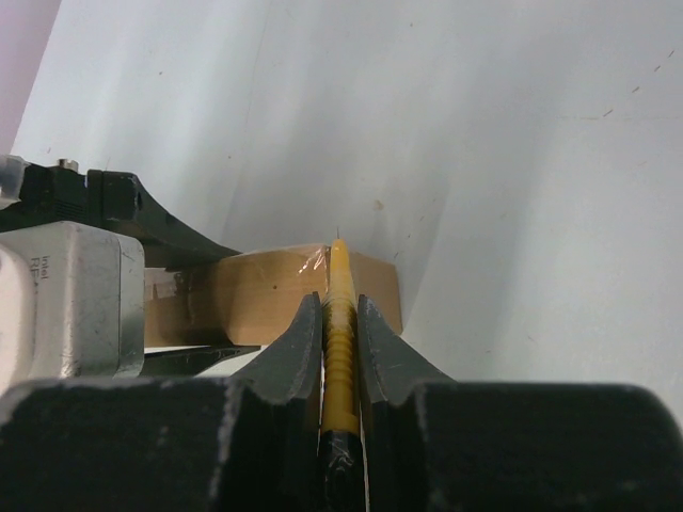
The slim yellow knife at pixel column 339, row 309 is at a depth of 5.3 inches.
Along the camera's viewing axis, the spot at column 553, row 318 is 9.5 inches out.
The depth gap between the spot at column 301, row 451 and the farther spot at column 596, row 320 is 6.6 inches.
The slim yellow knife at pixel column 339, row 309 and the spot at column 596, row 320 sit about 6.8 inches from each other.
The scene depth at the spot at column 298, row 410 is 2.4 inches.
